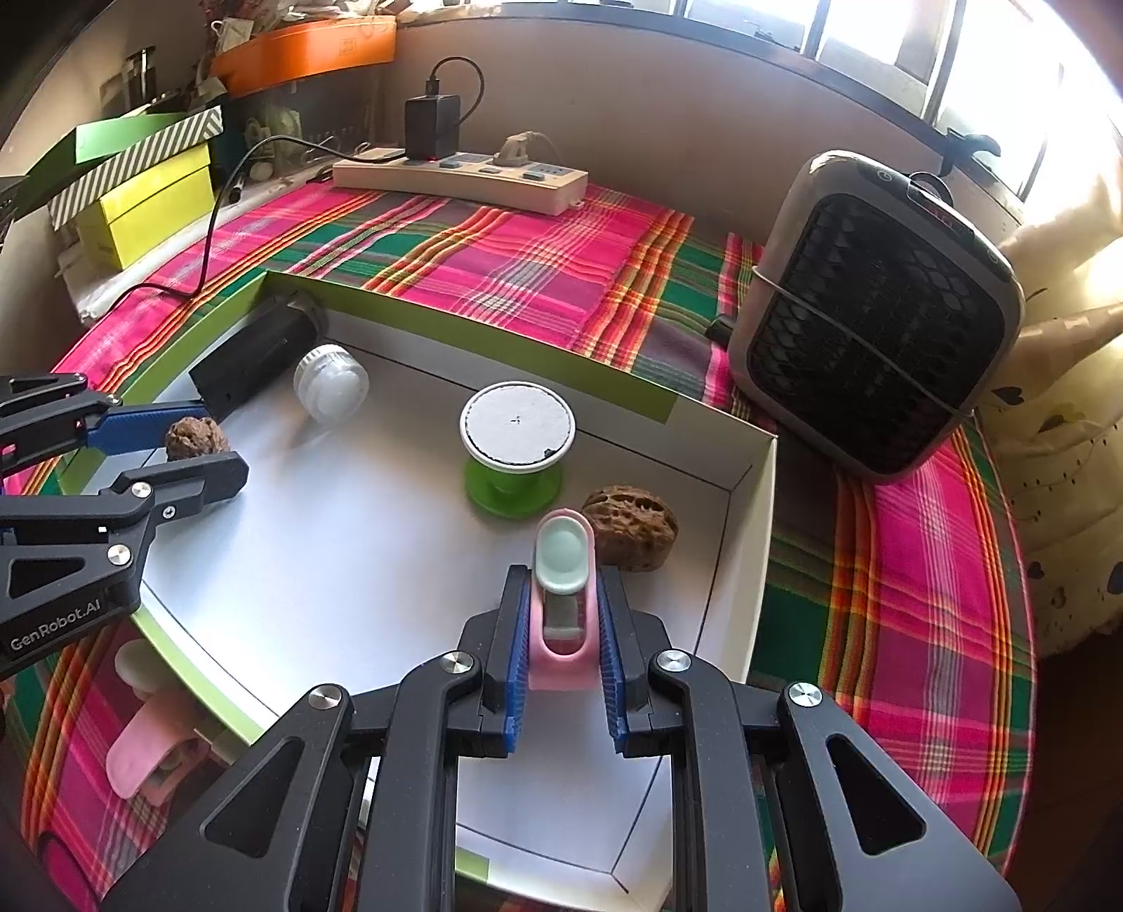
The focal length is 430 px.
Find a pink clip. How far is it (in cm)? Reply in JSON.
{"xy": [563, 663], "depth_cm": 9.8}
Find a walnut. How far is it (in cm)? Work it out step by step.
Position in the image: (633, 524)
Edges: (629, 486), (629, 570)
Span in the image = 570 - 486 = 84 px
Real span ≈ 2.5 cm
Depth = focal length × real span / span in the image = 430 × 2.5 / 84 = 12.8 cm
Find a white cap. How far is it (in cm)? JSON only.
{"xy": [329, 381], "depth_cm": 13.9}
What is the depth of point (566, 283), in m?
0.238
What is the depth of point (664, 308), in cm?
23.7
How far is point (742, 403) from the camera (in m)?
0.195
